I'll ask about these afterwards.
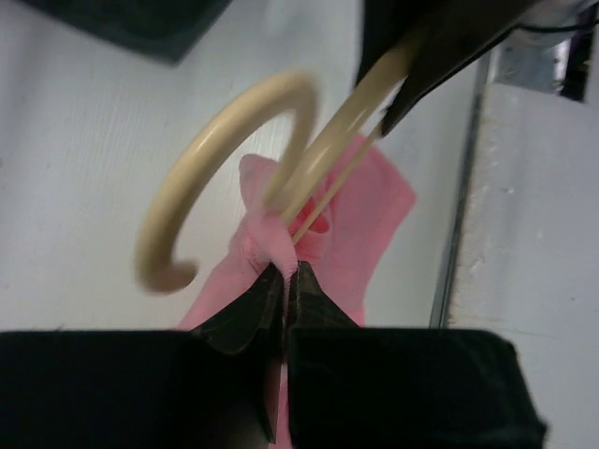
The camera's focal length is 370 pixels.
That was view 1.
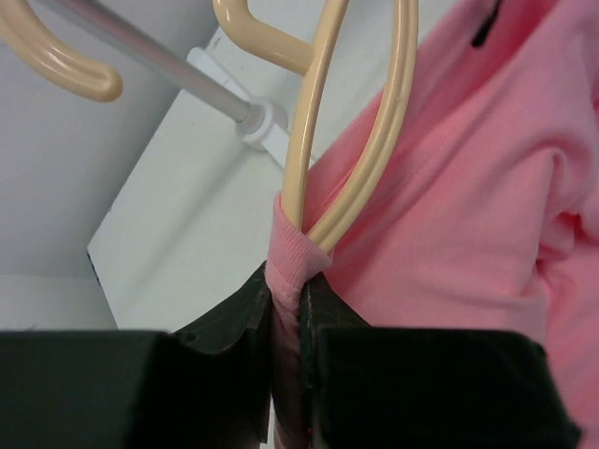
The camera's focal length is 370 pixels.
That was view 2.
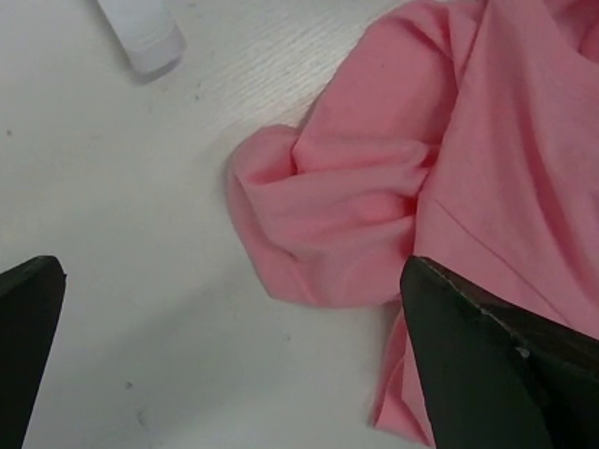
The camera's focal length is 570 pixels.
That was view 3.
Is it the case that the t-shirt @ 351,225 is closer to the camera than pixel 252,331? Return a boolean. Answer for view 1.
False
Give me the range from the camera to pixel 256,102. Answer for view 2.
0.417 m.
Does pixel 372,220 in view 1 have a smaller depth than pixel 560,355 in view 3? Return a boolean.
False
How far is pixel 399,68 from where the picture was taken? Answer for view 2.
0.122 m.
